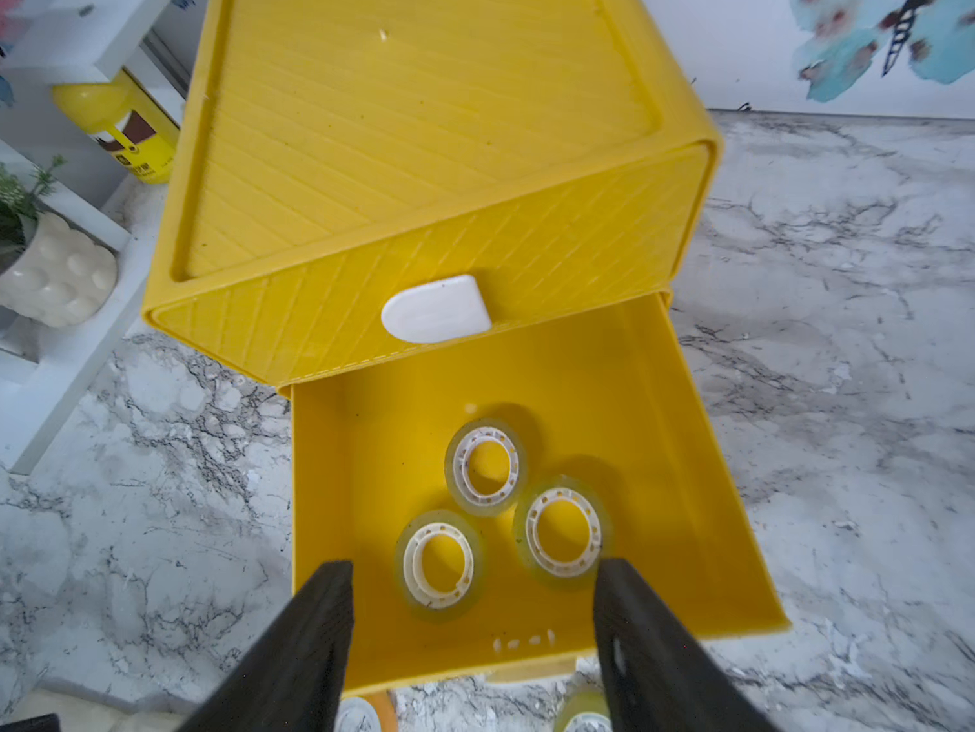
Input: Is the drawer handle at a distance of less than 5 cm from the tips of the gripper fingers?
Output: Nope
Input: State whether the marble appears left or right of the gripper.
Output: right
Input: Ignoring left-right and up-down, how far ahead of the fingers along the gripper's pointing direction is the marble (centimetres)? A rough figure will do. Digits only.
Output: 23
